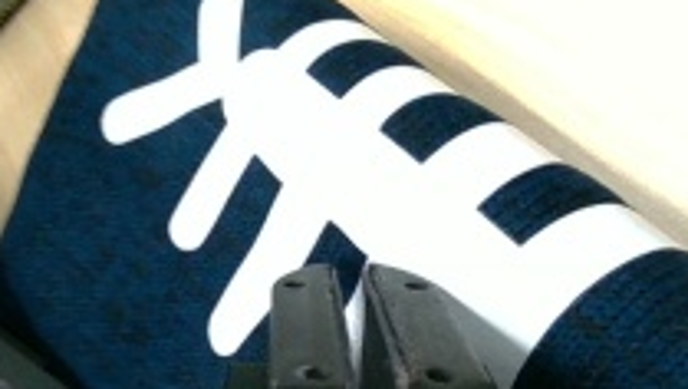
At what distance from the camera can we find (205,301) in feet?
0.459

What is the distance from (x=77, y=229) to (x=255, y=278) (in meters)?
0.050

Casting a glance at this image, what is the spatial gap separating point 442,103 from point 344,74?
0.020 m

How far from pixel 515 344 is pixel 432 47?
0.100 metres

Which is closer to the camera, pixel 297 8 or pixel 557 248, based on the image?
pixel 557 248

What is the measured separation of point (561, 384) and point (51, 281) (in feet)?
0.384

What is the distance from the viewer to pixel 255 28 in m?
0.148

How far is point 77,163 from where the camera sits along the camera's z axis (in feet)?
0.531

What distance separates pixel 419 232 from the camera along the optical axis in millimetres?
107

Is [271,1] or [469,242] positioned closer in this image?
[469,242]

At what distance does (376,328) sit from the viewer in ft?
0.288

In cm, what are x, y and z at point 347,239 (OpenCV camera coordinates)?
(0.0, 0.7, 11.5)

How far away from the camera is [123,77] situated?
16.1cm

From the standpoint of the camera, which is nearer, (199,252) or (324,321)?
(324,321)

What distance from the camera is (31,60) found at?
0.815 feet

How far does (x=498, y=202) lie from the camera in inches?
4.35

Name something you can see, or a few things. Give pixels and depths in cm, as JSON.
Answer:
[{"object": "cloth", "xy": [110, 252], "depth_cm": 15.2}]

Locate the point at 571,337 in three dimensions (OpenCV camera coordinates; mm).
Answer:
(26, 17, 85)
